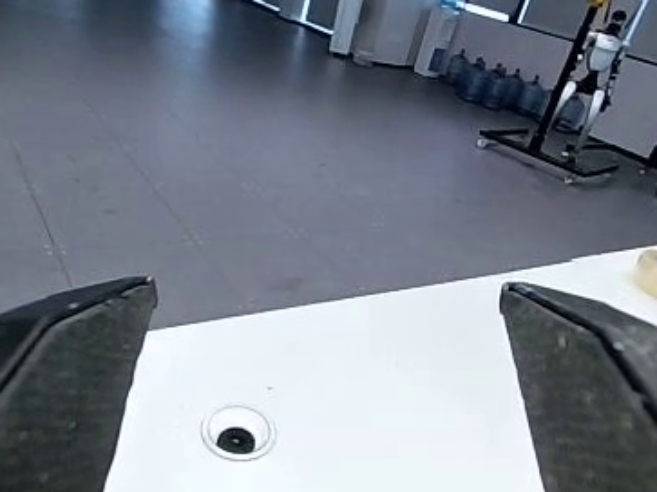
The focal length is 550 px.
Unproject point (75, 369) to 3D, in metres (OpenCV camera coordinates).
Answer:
(-0.034, 0.017, 0.074)

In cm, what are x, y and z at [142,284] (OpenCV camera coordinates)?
(-3.3, 0.7, 9.7)

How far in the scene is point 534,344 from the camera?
0.283ft

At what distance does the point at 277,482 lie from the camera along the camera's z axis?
0.39m

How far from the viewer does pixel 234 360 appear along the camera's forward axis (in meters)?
0.49

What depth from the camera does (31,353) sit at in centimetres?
6.6

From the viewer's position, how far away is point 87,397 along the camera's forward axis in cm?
7.7

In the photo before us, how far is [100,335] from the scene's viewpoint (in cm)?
8.1

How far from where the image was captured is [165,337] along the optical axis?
19.61 inches

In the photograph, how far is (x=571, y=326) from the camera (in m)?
0.08

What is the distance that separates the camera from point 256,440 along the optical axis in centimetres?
42.0
